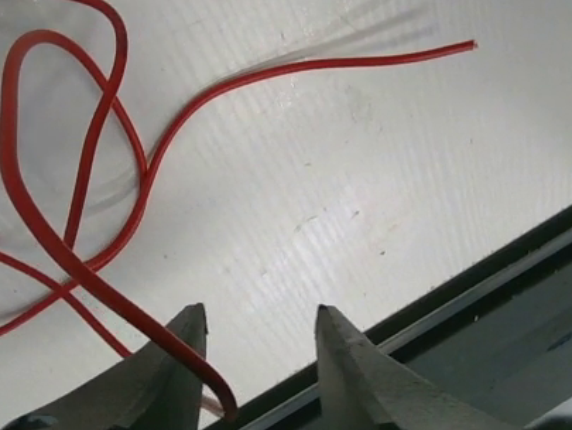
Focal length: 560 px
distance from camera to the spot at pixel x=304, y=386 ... 0.287 m
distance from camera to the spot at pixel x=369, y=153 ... 0.232 m
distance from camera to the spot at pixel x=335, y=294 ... 0.263 m
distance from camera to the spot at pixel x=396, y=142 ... 0.234 m
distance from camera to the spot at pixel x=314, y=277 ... 0.253 m
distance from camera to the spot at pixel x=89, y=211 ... 0.196 m
